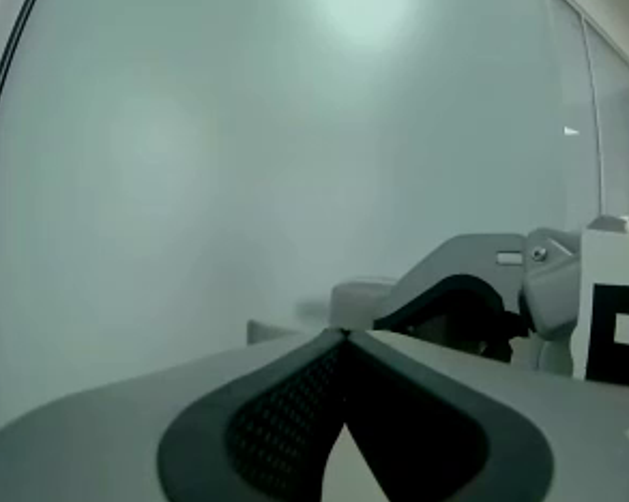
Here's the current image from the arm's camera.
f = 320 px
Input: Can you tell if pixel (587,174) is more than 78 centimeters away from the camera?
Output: Yes
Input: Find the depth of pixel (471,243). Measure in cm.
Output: 15.7 centimeters
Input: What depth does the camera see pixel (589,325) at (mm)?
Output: 84 millimeters
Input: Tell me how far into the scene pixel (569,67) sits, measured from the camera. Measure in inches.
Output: 41.4 inches
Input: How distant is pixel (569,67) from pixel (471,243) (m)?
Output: 1.609 meters
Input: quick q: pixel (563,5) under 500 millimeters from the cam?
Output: No
